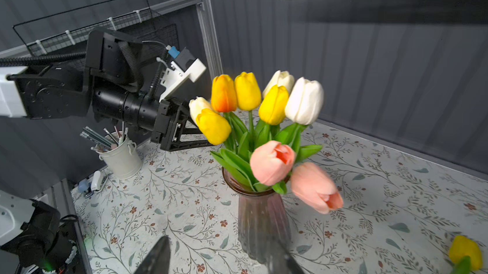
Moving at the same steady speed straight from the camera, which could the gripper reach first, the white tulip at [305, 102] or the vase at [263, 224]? the white tulip
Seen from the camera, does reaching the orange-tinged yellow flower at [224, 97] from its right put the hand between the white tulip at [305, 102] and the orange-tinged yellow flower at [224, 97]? yes
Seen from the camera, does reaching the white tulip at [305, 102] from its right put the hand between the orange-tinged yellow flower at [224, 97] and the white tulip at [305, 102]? no
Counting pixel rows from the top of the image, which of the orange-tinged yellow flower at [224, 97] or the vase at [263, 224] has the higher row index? the vase
